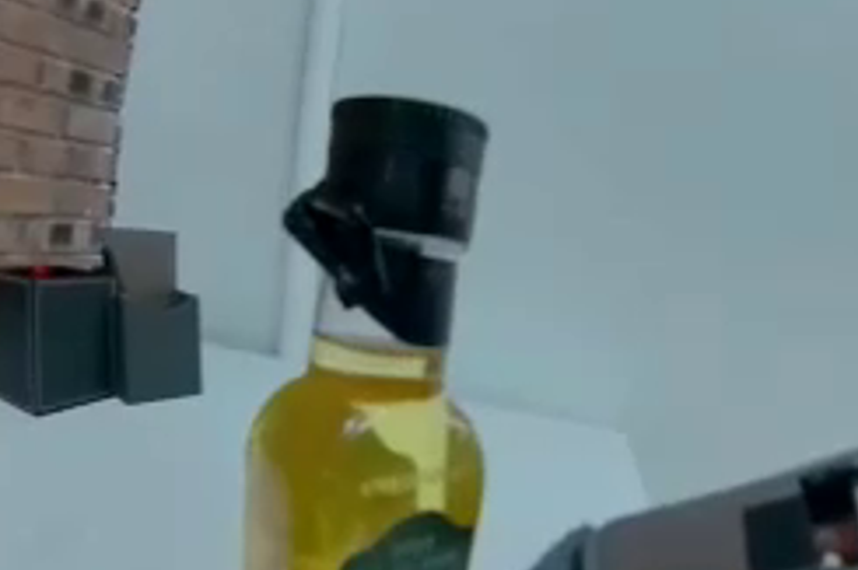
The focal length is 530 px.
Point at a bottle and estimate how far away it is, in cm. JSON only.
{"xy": [362, 536], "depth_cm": 9.6}
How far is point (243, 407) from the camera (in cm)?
49.6
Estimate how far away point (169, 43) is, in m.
0.710
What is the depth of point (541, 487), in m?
0.411
